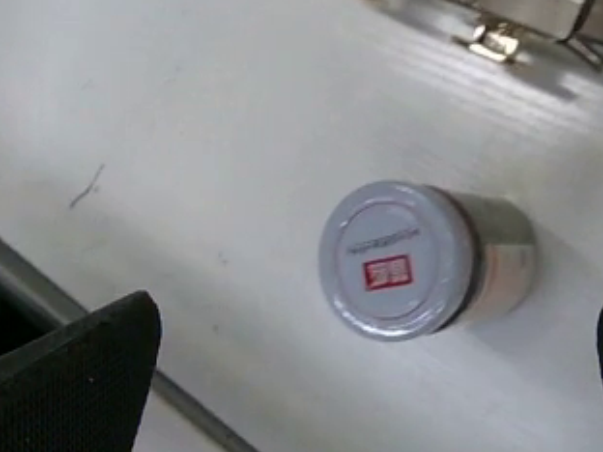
the white-lidded jar seen at (420,259) aperture needed (centimeters): 5.5
